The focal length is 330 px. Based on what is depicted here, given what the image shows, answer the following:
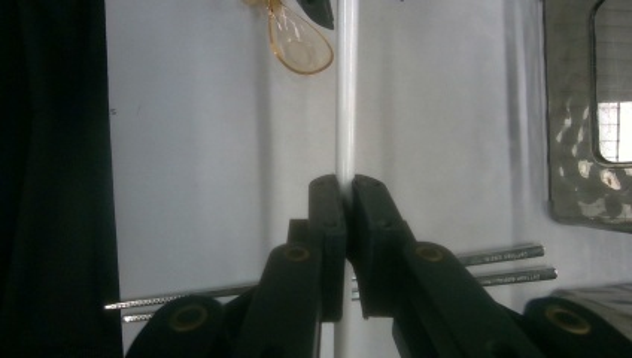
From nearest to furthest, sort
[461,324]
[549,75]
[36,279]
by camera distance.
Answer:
[461,324] < [36,279] < [549,75]

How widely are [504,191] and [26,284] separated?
260 millimetres

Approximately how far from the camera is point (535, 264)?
19.5 cm

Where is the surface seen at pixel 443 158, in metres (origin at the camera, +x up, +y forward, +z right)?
(0.012, 0.187, 0.074)

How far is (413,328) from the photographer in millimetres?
62

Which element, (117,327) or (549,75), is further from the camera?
(549,75)

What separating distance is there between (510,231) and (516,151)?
0.049 m

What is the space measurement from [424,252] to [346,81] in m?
0.047

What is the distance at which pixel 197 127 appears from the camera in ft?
0.544

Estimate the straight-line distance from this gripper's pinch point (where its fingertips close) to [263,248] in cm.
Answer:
7.5

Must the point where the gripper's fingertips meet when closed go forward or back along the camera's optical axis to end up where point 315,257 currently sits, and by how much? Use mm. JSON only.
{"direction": "back", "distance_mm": 47}

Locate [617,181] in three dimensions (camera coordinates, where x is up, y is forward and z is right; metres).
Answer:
(-0.001, 0.155, 0.145)

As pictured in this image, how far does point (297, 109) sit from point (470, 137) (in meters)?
0.102

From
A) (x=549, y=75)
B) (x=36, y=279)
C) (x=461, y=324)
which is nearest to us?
(x=461, y=324)

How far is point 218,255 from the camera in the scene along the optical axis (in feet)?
0.548

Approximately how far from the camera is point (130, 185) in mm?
161

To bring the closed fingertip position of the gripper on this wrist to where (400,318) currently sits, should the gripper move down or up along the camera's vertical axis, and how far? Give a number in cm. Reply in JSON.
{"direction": "down", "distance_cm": 2.3}

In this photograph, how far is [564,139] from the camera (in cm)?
18.3

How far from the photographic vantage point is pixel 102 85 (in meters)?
0.159

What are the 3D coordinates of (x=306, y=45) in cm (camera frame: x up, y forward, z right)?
(7.2, 17.5, -0.5)

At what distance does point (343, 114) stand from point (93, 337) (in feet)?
0.550

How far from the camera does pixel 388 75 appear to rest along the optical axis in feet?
0.597

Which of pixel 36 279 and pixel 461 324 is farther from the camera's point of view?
pixel 36 279

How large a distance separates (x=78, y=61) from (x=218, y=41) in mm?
69

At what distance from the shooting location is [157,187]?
0.533ft

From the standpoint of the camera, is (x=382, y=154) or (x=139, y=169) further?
(x=382, y=154)

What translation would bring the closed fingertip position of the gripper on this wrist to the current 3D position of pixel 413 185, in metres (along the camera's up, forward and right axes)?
(0.003, 0.072, 0.047)
